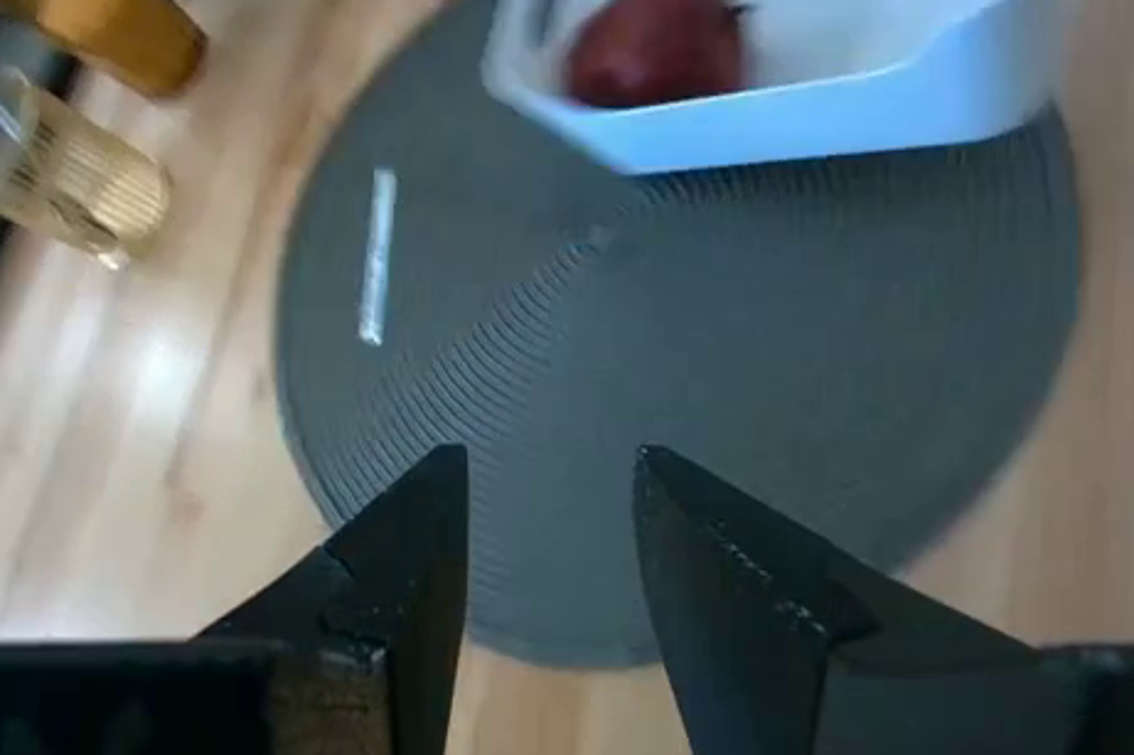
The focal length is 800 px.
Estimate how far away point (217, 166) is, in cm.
51.0
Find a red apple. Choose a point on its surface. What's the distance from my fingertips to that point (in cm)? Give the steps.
Where the fingertips would meet: pixel (553, 479), depth ≈ 11.0 cm
Red apple: pixel (655, 52), depth ≈ 31.9 cm
Ahead = object depth - fingertip depth = 31.9 - 11.0 = 20.9 cm
Right of the fingertips ≈ 6.1 cm
Down from the fingertips ≈ -13.5 cm
Total distance = √(ahead² + right² + down²) = √(20.9² + 6.1² + (-13.5)²) = 25.6 cm
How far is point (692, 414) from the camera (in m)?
0.331
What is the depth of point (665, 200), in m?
0.366
